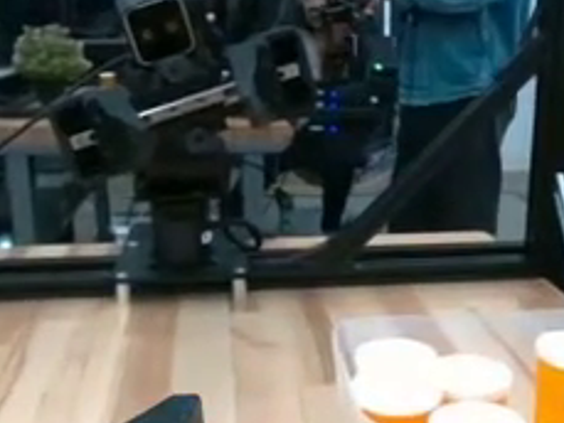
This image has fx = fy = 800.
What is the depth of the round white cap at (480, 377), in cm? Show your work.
Real size ≈ 4.0 cm
Edge pixels: (437, 377), (513, 377)
Size in pixels = 513 - 437 = 76 px
Depth = focal length × real size / size in pixels = 800 × 4.0 / 76 = 42.1 cm
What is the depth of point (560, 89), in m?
0.763
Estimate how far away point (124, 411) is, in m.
0.534
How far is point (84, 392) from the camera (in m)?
0.561
